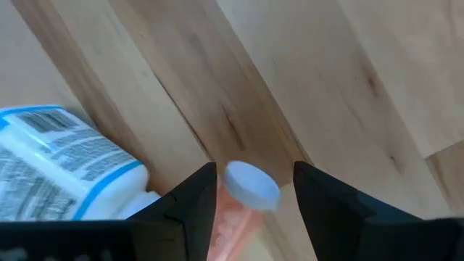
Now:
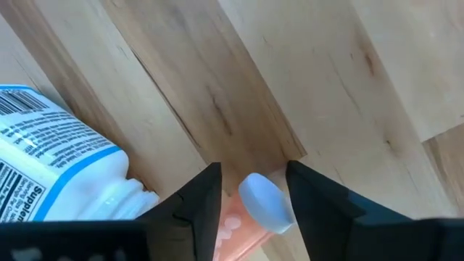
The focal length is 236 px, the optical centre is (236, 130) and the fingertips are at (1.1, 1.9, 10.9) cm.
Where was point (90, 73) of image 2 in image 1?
[114, 92]
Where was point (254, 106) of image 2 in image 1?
[264, 122]
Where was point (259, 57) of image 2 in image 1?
[269, 77]
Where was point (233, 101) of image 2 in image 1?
[244, 117]
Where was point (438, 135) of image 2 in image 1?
[440, 151]
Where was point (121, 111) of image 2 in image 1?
[140, 125]
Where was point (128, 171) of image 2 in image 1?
[148, 184]
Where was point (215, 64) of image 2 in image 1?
[228, 83]
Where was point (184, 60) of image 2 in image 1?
[200, 81]
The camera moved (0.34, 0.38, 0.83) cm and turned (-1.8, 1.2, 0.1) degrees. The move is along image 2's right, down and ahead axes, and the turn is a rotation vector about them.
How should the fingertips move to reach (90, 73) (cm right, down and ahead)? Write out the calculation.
Same point in image 1: (114, 92)
Lens distortion: small
With the camera's turn undone = (114, 92) rotated by (1.8, -1.2, -0.1) degrees = (107, 84)
Shift in x = 107 − 90 = 17 px
Pixels from centre = 107 − 236 = -129 px
Depth = (focal length × move right − pixels from centre × move ahead) / shift = (236 × 0.34 − (-129) × 0.83) / 17 = (80.24 − (-107.07)) / 17 = 187.31 / 17 = 11.0 cm
Right of the camera = (x − centre x) × depth / focal length = (90 − 236) × 11.0 / 236 = -6.8 cm
Down from the camera = (y − centre y) × depth / focal length = (73 − 130) × 11.0 / 236 = -2.7 cm
From the fingertips = (right, down, depth) − fingertips = (-6.8, -2.7, 11.0) − (1.1, 1.9, 10.9) = (-7.9, -4.6, 0.1) cm
Between the fingers? no
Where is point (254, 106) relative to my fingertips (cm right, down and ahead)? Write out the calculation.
Same point in image 1: (264, 122)
Lens distortion: small, but the shift is too small to rely on once the turn is undone
Depth by eye ≈ 10.8 cm
Right of the camera = (x − centre x) × depth / focal length = (254 − 236) × 10.8 / 236 = 0.8 cm
Down from the camera = (y − centre y) × depth / focal length = (106 − 130) × 10.8 / 236 = -1.1 cm
From the fingertips = (right, down, depth) − fingertips = (0.8, -1.1, 10.8) − (1.1, 1.9, 10.9) = (-0.3, -3.0, -0.1) cm
Between the fingers? no
